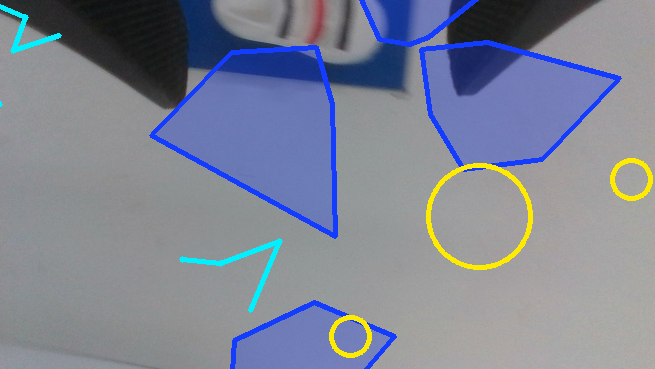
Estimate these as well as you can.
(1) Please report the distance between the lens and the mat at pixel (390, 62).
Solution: 15.1 inches
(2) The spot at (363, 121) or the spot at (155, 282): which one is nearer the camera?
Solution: the spot at (363, 121)
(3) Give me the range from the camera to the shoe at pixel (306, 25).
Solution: 15.1 inches
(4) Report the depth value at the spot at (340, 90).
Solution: 15.6 inches
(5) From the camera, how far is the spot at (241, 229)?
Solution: 17.6 inches
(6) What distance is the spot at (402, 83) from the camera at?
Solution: 15.2 inches
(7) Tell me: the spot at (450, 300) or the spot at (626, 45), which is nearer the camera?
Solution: the spot at (626, 45)
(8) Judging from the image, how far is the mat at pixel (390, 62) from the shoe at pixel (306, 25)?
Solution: 3.0 inches
